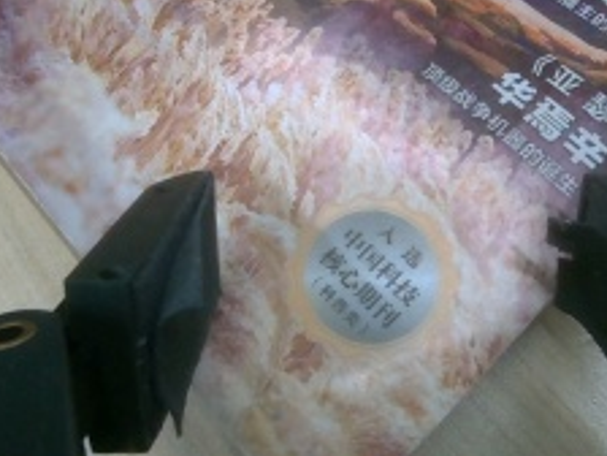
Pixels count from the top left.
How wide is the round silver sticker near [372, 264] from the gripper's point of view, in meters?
~0.023 meters.
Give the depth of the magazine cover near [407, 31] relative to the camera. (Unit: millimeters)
~124 millimeters.
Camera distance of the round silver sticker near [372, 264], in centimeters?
~10.5 centimeters.
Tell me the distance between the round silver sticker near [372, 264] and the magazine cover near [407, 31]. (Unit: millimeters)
~51 millimeters.
